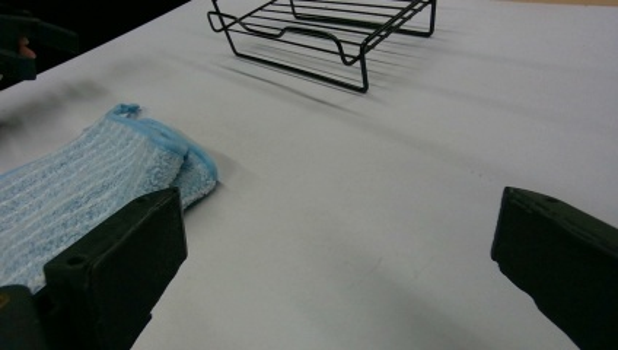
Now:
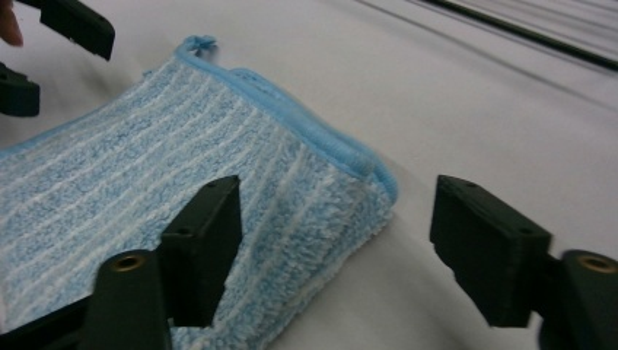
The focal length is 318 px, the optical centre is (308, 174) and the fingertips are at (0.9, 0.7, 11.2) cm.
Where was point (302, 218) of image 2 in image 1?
[142, 176]
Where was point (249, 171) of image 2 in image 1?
[132, 168]
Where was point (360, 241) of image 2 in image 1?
[191, 195]
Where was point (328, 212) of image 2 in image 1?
[154, 170]
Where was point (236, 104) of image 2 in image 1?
[135, 137]
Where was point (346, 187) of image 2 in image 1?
[162, 157]
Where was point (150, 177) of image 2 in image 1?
[78, 183]
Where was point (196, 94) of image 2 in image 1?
[113, 135]
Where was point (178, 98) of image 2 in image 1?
[102, 139]
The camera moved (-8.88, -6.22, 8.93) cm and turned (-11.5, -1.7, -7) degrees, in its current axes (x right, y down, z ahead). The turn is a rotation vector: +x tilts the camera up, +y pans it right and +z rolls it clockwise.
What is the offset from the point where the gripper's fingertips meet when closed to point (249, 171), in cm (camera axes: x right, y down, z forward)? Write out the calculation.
In image 1: (132, 168)
Lens distortion: small
Corrected for the turn = (132, 168) rotated by (11.5, 1.7, 7) degrees = (145, 82)
Shift in x = 145 - 249 = -104 px
Pixels from centre = 145 - 308 = -163 px
Depth = (focal length × move right - pixels from centre × move ahead) / shift = (318 × (-8.88) - (-163) × 8.93) / (-104) = (-2823.84 - (-1455.59)) / (-104) = -1368.25 / (-104) = 13.2 cm
Right of the camera = (x - centre x) × depth / focal length = (249 - 308) × 13.2 / 318 = -2.4 cm
Down from the camera = (y - centre y) × depth / focal length = (171 - 174) × 13.2 / 318 = -0.1 cm
From the fingertips = (right, down, depth) - fingertips = (-2.4, -0.1, 13.2) - (0.9, 0.7, 11.2) = (-3.3, -0.8, 2.0) cm
If I closed now, would that point be between the fingertips? no
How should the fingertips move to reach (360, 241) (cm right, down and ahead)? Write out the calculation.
In image 1: (191, 195)
Lens distortion: small
Corrected for the turn = (191, 195) rotated by (11.5, 1.7, 7) degrees = (203, 117)
Shift in x = 203 - 360 = -157 px
Pixels from centre = 203 - 308 = -105 px
Depth = (focal length × move right - pixels from centre × move ahead) / shift = (318 × (-8.88) - (-105) × 8.93) / (-157) = (-2823.84 - (-937.65)) / (-157) = -1886.19 / (-157) = 12.0 cm
Right of the camera = (x - centre x) × depth / focal length = (360 - 308) × 12.0 / 318 = 2.0 cm
Down from the camera = (y - centre y) × depth / focal length = (241 - 174) × 12.0 / 318 = 2.5 cm
From the fingertips = (right, down, depth) - fingertips = (2.0, 2.5, 12.0) - (0.9, 0.7, 11.2) = (1.1, 1.8, 0.8) cm
If I closed now, would that point be between the fingertips? no
